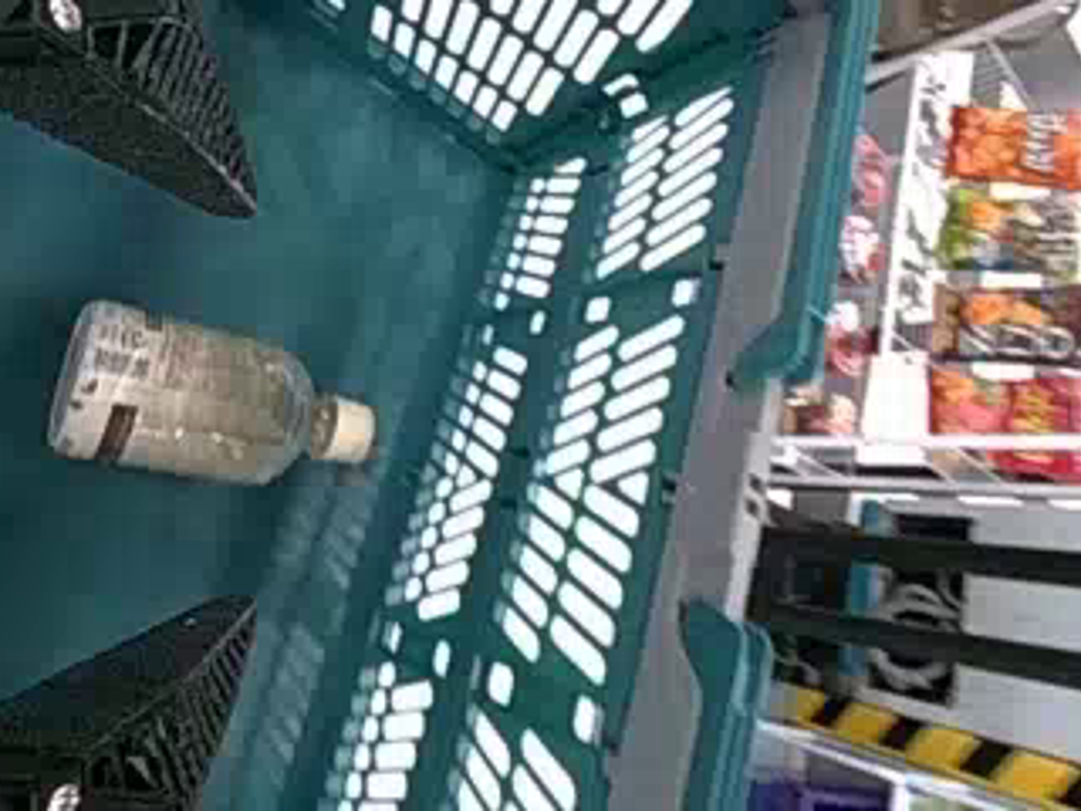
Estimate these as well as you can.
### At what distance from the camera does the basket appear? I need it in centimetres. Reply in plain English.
Maybe 30.6 centimetres.

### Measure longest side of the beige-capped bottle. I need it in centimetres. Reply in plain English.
Roughly 13.9 centimetres.

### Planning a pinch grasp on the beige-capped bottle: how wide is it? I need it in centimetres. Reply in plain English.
Around 6.1 centimetres, I'd say.

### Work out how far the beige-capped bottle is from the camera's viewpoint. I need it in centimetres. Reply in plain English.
That's 29.3 centimetres.

